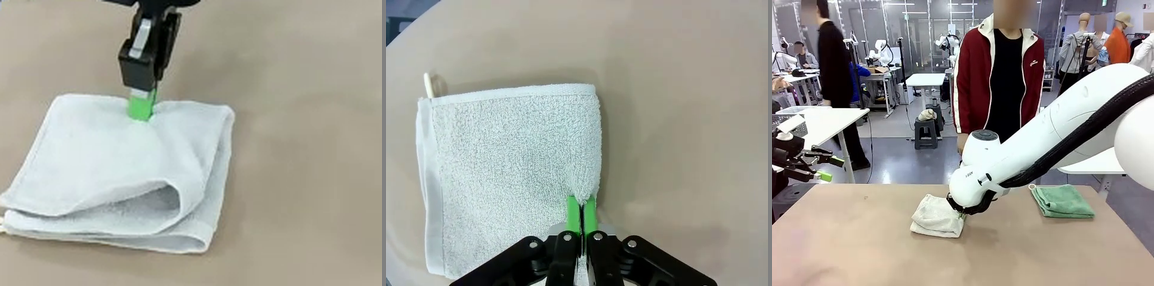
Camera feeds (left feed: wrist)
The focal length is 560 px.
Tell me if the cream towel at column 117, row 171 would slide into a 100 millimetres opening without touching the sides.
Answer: No
